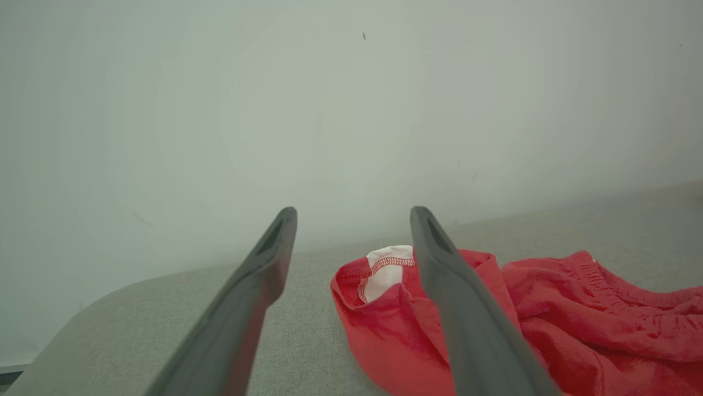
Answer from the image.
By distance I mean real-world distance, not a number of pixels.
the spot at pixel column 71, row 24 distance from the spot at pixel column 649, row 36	92.5 cm
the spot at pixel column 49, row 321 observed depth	52.9 cm
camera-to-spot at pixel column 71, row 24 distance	37.2 cm
